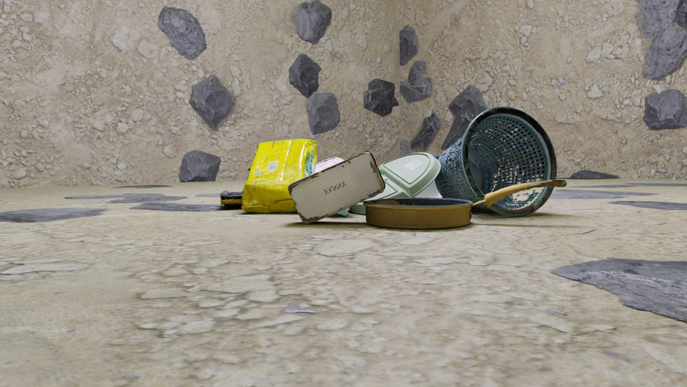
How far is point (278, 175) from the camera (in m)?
1.141
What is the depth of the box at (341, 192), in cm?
91.8
